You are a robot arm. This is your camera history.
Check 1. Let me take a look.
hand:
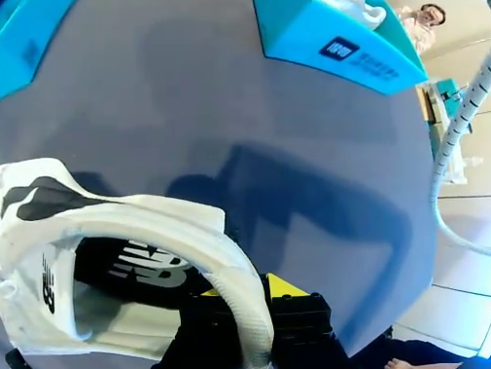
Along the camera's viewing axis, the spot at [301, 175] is 29.3 cm out.
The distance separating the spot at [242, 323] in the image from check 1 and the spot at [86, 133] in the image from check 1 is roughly 27.2 cm.
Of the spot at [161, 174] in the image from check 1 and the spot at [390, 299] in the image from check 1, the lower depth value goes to the spot at [161, 174] in the image from check 1.
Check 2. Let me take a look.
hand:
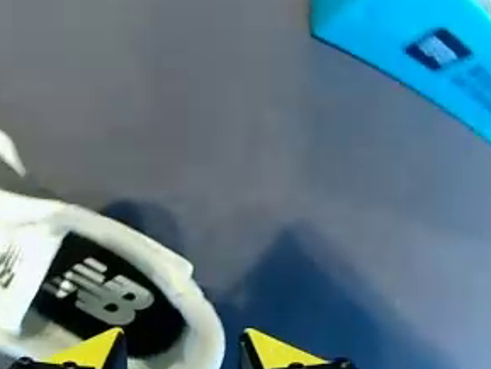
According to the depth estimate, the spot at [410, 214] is 33.7 cm from the camera.
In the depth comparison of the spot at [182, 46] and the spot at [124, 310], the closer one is the spot at [124, 310].
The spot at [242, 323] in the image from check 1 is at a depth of 6.3 cm.
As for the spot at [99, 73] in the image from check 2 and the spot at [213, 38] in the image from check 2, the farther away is the spot at [213, 38] in the image from check 2.
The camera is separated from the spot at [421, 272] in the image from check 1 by 43.9 cm.
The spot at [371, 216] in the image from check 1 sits 34.3 cm from the camera.
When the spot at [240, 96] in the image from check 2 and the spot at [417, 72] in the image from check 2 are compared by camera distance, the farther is the spot at [417, 72] in the image from check 2.
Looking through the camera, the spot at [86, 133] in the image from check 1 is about 20.0 cm away.
